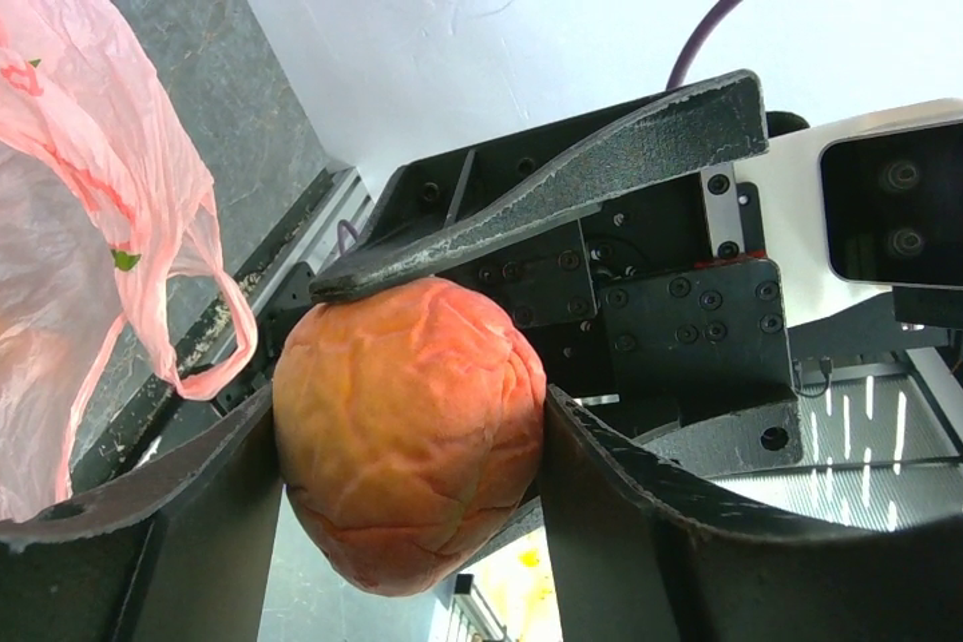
Question: Give your best guess for how wide the yellow fake fruit at x=408, y=377 is. A rough figure will do. Write numbers in words.
Answer: six centimetres

Question: How far does the yellow fake fruit at x=408, y=377 lie from the point of view of this shot? A rough figure will do. Write numbers in words.
Answer: eleven centimetres

